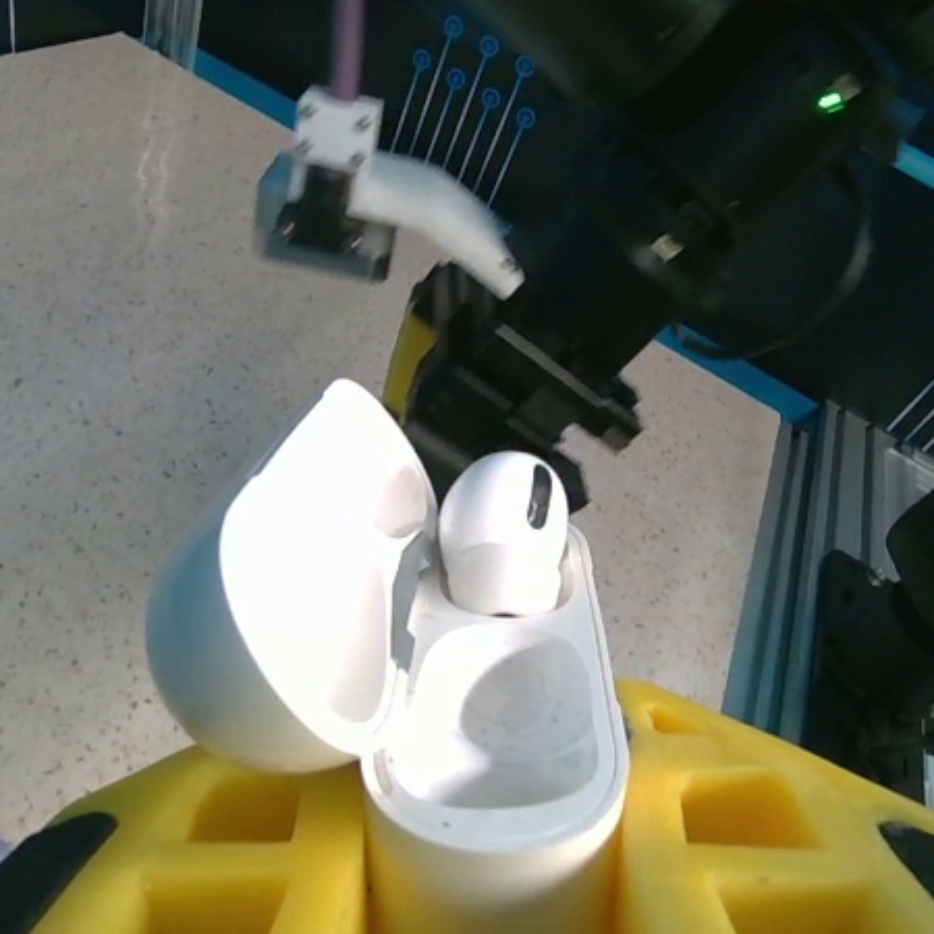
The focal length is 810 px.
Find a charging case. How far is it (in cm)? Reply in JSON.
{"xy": [511, 766], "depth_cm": 6.5}
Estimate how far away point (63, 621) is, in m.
0.35
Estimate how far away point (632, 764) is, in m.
0.07
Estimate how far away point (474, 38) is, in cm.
70.4
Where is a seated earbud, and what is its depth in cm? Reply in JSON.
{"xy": [497, 530], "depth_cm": 8.4}
